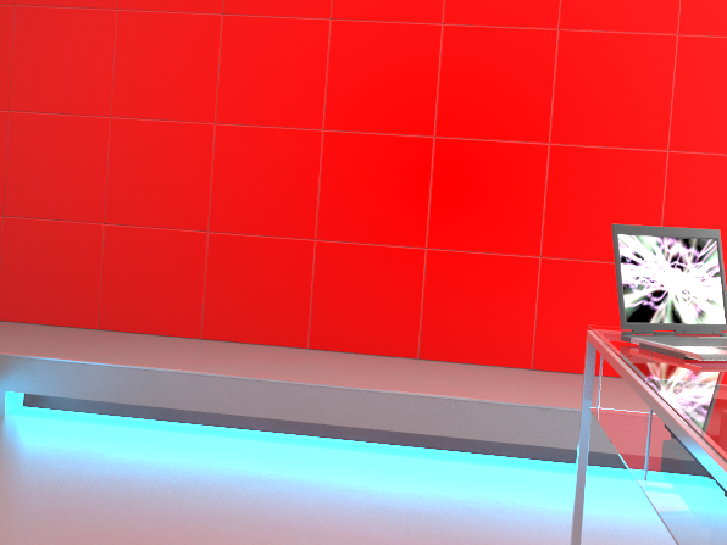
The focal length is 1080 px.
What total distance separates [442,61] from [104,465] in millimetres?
2305

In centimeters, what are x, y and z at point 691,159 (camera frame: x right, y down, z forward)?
(140, -49, 477)

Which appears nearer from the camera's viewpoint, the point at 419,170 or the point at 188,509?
the point at 188,509

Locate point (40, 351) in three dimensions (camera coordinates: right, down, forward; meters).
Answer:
(-1.32, 0.33, 4.35)

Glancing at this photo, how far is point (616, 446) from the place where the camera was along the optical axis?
2.52 metres

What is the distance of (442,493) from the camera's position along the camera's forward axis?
147 inches

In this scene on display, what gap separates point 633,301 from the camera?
271 cm

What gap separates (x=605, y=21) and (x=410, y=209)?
1169mm

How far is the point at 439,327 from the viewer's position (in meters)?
4.90

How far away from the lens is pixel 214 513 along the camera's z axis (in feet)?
10.8

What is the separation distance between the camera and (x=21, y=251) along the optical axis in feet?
16.5

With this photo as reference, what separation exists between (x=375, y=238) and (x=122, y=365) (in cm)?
132

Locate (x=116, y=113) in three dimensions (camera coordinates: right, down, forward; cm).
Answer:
(-115, -74, 493)

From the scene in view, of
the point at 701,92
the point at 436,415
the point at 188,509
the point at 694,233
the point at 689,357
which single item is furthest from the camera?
the point at 701,92

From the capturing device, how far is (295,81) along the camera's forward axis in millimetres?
4859

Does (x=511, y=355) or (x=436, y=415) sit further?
(x=511, y=355)

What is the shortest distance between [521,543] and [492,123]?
2107 mm

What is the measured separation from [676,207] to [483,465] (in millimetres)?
1485

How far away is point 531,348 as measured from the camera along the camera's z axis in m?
4.88

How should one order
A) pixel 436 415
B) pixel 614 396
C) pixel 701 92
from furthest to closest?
pixel 701 92
pixel 614 396
pixel 436 415

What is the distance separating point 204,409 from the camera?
4.19 m

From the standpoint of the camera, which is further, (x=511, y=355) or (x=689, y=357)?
(x=511, y=355)

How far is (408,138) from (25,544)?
2611mm
